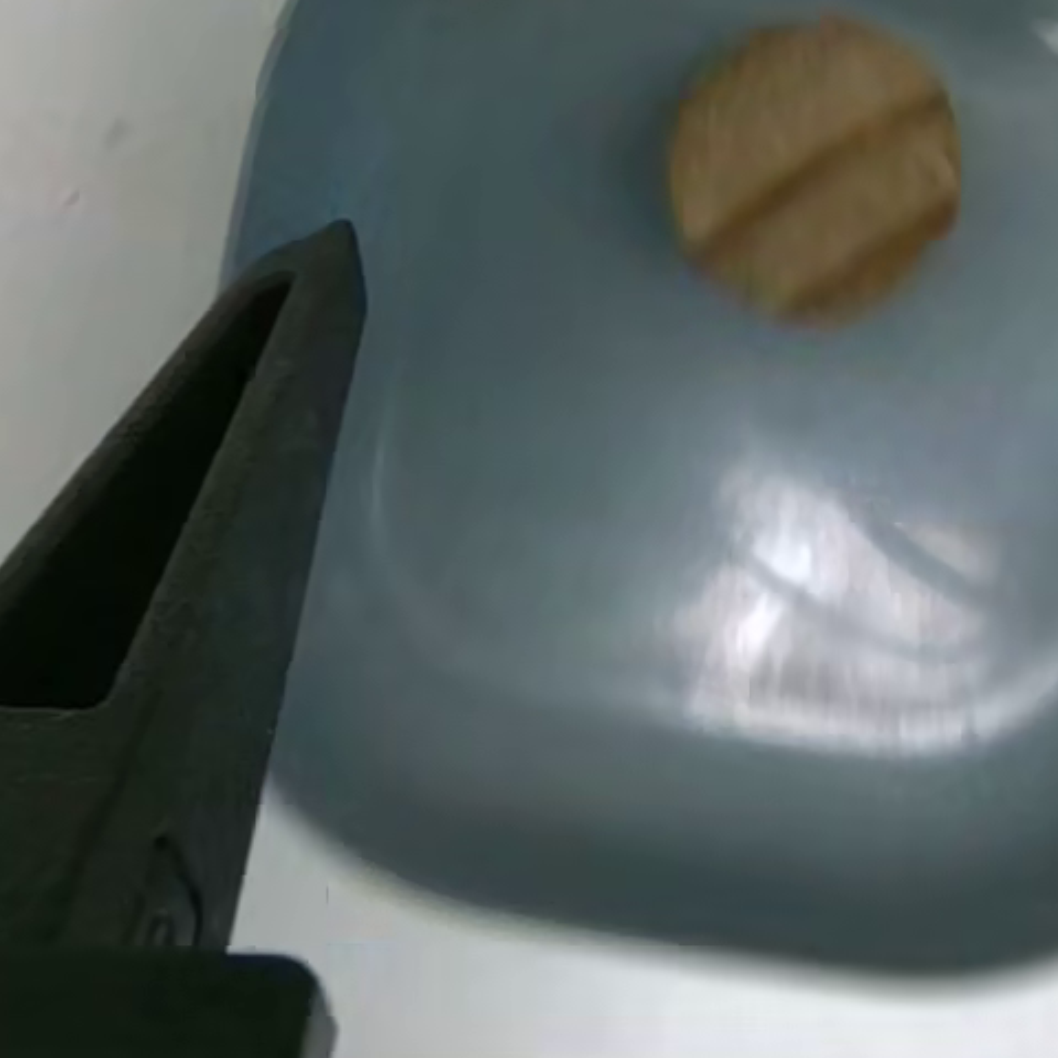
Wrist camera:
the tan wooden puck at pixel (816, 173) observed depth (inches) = 6.3
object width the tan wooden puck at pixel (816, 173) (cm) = 3.3
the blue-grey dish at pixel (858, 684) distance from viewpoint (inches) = 7.6
